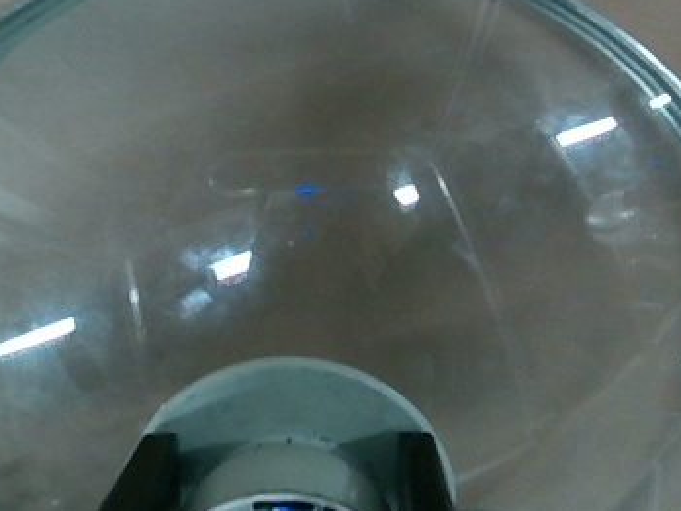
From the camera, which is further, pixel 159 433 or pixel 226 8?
pixel 226 8

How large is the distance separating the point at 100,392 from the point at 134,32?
101mm

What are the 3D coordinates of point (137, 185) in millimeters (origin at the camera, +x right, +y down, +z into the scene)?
(-53, -19, 199)

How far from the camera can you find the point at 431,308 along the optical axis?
0.217 metres

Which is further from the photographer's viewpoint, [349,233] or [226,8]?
[349,233]

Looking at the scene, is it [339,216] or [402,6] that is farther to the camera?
[339,216]

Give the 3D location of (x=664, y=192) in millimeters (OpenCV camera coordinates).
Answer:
(87, -17, 204)

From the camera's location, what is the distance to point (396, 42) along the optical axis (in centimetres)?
18.7

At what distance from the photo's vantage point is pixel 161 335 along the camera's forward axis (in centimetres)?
21.3

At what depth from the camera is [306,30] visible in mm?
184

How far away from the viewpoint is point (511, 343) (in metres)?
0.223

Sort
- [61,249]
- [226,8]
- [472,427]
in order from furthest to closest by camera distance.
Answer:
[472,427] → [61,249] → [226,8]

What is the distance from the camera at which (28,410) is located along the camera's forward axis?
0.215m

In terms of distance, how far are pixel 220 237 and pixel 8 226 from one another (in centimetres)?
5.5

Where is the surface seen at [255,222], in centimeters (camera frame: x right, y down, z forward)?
(-2.3, -0.9, 20.5)

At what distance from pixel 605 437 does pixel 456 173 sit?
0.309ft

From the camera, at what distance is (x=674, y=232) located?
0.208 m

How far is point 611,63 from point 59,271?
15.5 centimetres

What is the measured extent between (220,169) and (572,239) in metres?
0.099

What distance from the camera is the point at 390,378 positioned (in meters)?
0.222

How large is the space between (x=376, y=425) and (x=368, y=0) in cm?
9.9

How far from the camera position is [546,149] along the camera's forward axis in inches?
7.95

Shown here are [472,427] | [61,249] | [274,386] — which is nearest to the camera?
[274,386]
